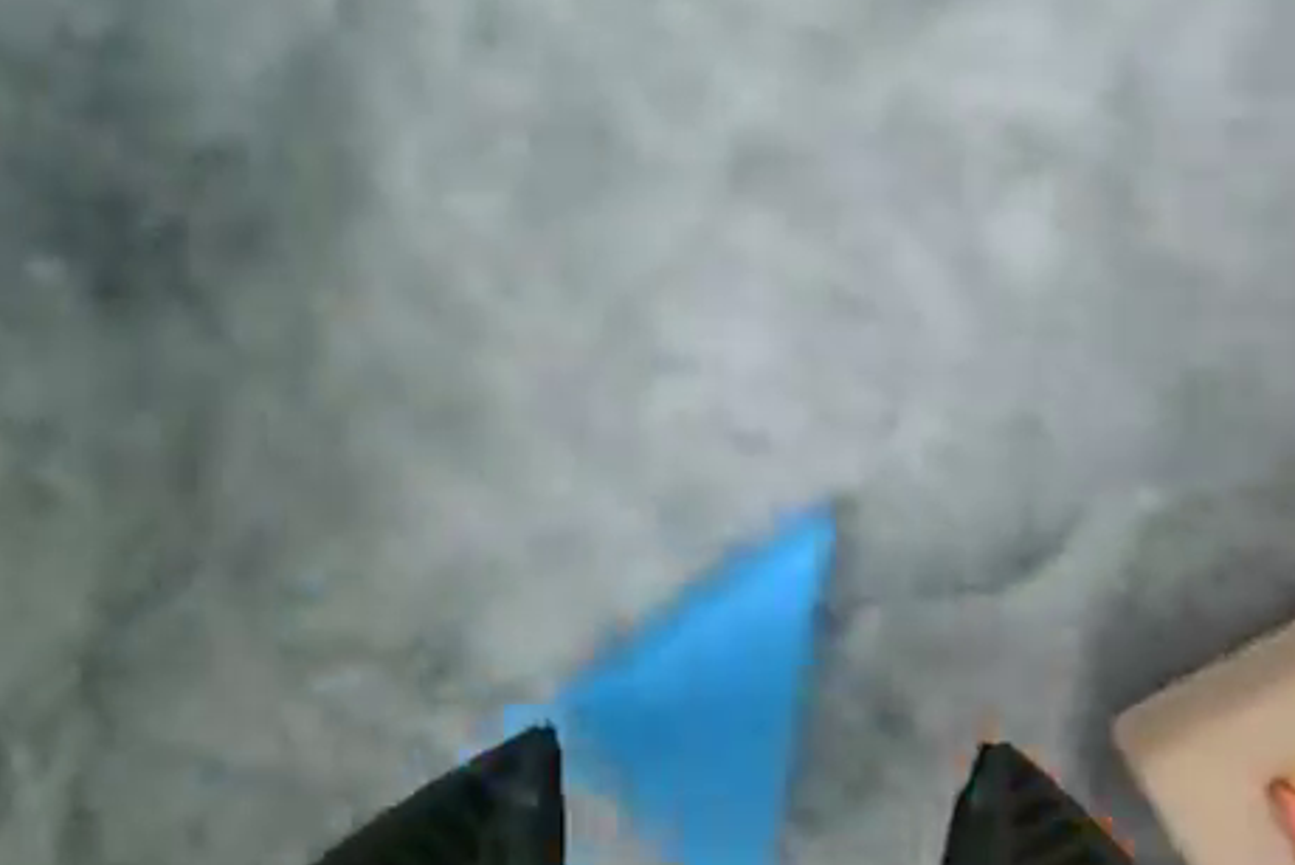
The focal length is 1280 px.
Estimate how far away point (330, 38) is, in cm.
12.5
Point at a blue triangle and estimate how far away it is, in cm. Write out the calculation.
Position in the image: (710, 711)
Edges: (628, 811), (831, 566)
Span in pixels = √((831 - 628)² + (811 - 566)²) = 318 px
Physical span ≈ 3.7 cm
Distance from the camera = focal length · physical span / span in pixels = 1280 · 3.7 / 318 = 14.9 cm
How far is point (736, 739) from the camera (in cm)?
14.2
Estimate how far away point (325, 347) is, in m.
0.13
